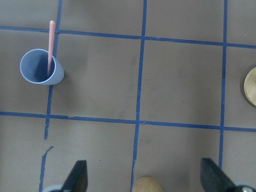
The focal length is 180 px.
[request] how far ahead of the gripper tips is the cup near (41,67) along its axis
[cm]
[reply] approximately 33.9 cm
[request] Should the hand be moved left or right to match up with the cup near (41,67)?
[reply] left
